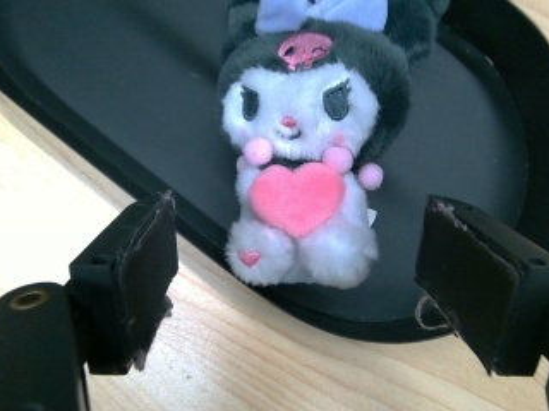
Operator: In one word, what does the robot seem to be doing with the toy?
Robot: Grasping
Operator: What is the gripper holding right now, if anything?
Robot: Nothing
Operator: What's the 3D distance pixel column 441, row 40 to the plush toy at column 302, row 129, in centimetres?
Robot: 10.2 cm
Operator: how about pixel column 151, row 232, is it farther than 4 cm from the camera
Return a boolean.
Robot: true
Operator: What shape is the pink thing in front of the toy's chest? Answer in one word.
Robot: Heart
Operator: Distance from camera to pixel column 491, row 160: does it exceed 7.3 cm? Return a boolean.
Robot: true
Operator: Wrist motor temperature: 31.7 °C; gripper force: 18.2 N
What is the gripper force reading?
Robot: 18.2 N
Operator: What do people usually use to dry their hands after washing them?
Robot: A towel
